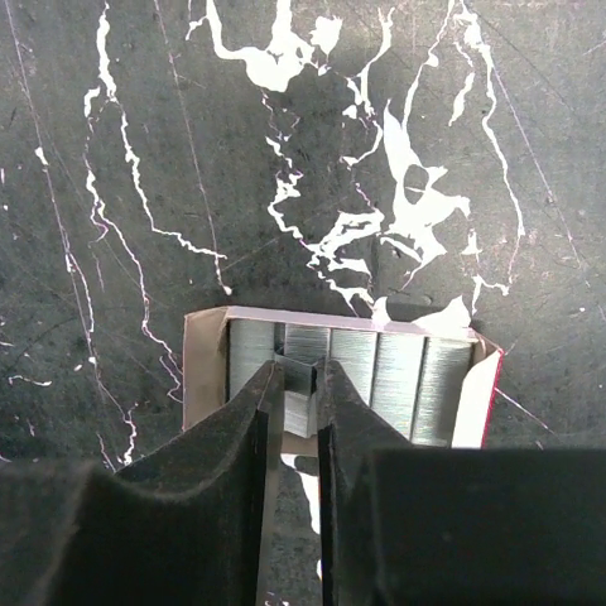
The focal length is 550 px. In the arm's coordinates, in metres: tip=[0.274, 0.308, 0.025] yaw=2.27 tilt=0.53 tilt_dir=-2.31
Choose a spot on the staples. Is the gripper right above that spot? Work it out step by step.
Staples: pixel (299, 404)
Where the gripper would land: (299, 366)
Gap right in the picture ≈ 0.000 m
Gap up in the picture ≈ -0.011 m
Picture right, in the arm's axes = (cos(yaw), sin(yaw)) = (cos(2.27), sin(2.27)) = (-0.644, 0.765)
Picture up, in the arm's axes = (-sin(yaw), cos(yaw)) = (-0.765, -0.644)
Move = gap right · picture right + gap up · picture up = 0.000 · (-0.644, 0.765) + (-0.011) · (-0.765, -0.644) = (0.008, 0.007) m
Target = tip + move = (0.274, 0.308) + (0.008, 0.007) = (0.282, 0.315) m
Distance to move = √(0.008² + 0.007²) = 0.011 m
Lined up (within 0.02 m)? 0.011 < 0.02, so yes
